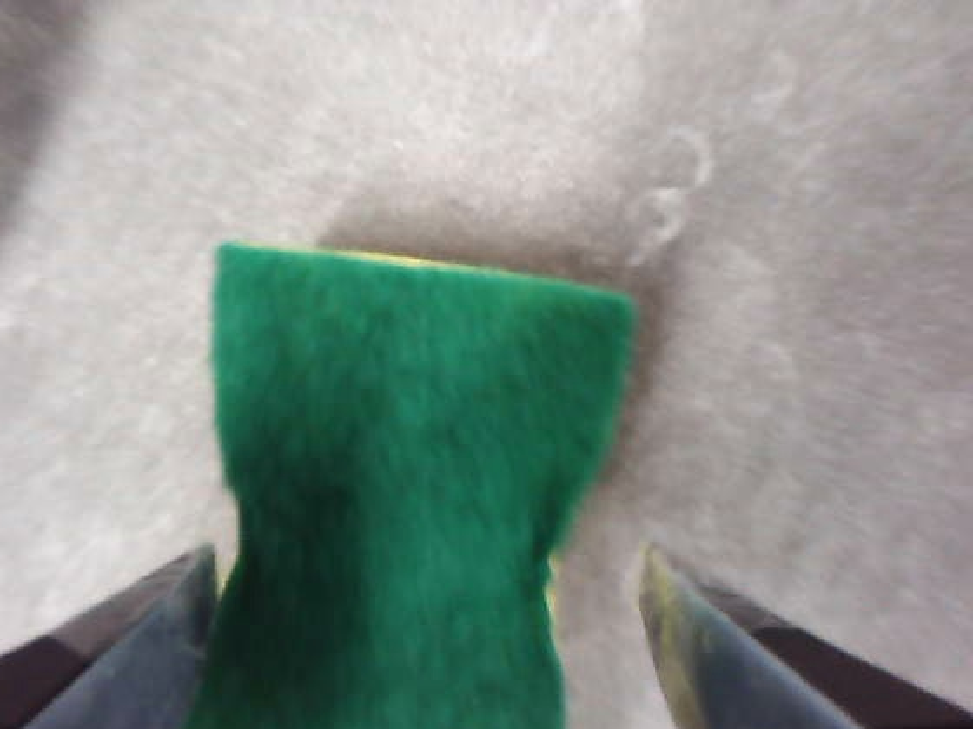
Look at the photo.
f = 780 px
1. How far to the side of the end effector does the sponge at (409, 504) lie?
Left: 0.3 cm
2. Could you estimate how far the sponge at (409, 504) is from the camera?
Approximately 12.2 cm
